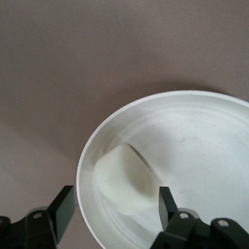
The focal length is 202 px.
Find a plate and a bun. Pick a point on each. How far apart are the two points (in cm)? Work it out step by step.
Plate: at (210, 156), depth: about 17.2 cm
Bun: at (124, 182), depth: about 18.3 cm
Difference across the image: about 7.8 cm
Depth difference = 18.3 - 17.2 = 1.1 cm
Distance = sqrt(difference across the image^2 + depth difference^2) = sqrt(7.8^2 + 1.1^2) = 7.9 cm
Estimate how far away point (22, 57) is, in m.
0.194
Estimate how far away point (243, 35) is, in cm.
14.4
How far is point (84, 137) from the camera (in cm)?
20.2
